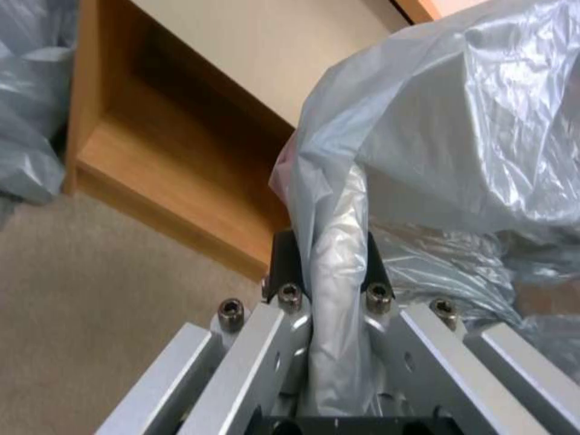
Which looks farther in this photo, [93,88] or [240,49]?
[93,88]

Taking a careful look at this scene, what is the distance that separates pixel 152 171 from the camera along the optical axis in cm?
47.5

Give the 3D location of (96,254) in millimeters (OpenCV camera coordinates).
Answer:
(-287, 41, 432)

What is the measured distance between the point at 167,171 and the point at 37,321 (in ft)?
0.75

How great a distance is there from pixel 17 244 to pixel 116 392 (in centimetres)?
19.6

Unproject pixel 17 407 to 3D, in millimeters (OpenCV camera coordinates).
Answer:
(-302, 157, 323)

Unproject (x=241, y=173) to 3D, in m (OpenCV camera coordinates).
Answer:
(-0.100, -0.067, 0.599)

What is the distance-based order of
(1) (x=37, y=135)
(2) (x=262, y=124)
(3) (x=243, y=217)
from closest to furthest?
(1) (x=37, y=135) < (3) (x=243, y=217) < (2) (x=262, y=124)

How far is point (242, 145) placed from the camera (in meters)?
0.64

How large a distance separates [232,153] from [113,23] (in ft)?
0.91

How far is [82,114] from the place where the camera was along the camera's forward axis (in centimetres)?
37.5

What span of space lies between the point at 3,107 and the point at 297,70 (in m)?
0.35

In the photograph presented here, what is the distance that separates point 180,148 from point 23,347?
30.4 centimetres

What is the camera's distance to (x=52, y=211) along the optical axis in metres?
0.42

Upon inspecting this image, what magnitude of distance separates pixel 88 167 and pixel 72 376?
0.21 meters

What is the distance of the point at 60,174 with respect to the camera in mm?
392

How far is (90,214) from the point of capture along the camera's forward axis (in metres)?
0.45

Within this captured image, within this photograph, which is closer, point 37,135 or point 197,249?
point 37,135

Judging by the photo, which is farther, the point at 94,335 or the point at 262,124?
the point at 262,124

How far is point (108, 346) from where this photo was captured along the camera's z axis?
1.293ft

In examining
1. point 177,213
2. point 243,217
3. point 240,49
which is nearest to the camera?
point 240,49

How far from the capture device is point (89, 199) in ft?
1.50

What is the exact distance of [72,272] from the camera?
40.6cm
